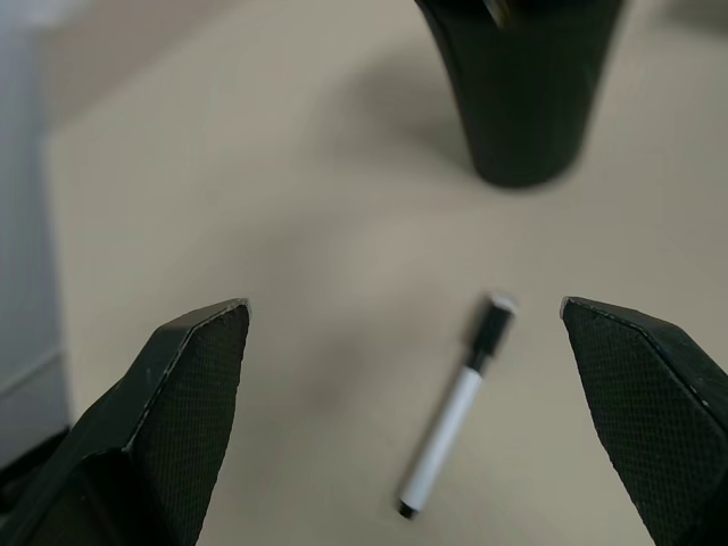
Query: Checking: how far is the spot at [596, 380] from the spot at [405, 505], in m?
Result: 0.13 metres
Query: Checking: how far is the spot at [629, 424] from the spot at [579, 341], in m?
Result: 0.02 metres
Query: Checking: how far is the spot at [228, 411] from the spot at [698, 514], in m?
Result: 0.08 metres
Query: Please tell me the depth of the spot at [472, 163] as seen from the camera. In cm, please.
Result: 24 centimetres
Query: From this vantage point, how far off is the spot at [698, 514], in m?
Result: 0.06 metres
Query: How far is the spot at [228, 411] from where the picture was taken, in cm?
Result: 9 centimetres
